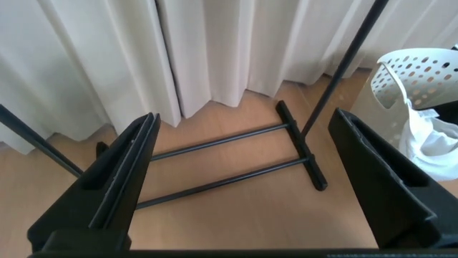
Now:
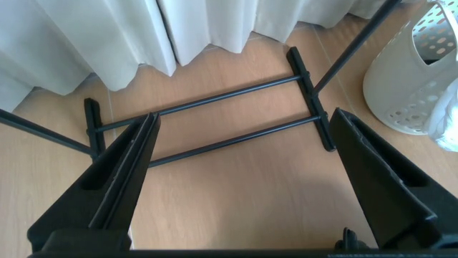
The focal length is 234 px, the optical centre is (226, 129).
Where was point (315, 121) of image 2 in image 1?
[304, 163]
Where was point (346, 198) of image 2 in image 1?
[339, 235]
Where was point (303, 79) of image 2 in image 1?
[291, 127]
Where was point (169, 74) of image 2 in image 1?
[175, 125]
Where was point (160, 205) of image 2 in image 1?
[159, 243]
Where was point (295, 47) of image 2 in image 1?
[282, 101]
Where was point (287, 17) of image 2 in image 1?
[273, 77]
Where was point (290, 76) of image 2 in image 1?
[280, 124]
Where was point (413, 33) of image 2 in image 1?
[374, 86]
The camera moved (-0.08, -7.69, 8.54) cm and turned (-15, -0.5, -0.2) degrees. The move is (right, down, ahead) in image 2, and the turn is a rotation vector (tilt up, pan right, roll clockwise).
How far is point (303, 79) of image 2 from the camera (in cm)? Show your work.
In image 1: (291, 127)
Lens distortion: small
Corrected for the turn = (291, 127) rotated by (15, 0.5, 0.2) degrees = (296, 64)
Parallax in y = 64 − 79 = -15 px
Pixels from centre = 64 − 129 = -65 px
Depth = (focal length × move down − pixels from centre × move ahead) ÷ parallax = (234 × (-7.69) − (-65) × 8.54) ÷ (-15) = (-1799.46 − (-555.1)) ÷ (-15) = -1244.36 ÷ (-15) = 83.0 cm
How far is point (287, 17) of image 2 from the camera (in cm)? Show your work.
In image 1: (273, 77)
Lens distortion: small
Corrected for the turn = (273, 77) rotated by (15, 0.5, 0.2) degrees = (280, 7)
Parallax in y = 7 − 17 = -10 px
Pixels from centre = 7 − 129 = -122 px
Depth = (focal length × move down − pixels from centre × move ahead) ÷ parallax = (234 × (-7.69) − (-122) × 8.54) ÷ (-10) = (-1799.46 − (-1041.88)) ÷ (-10) = -757.58 ÷ (-10) = 75.8 cm
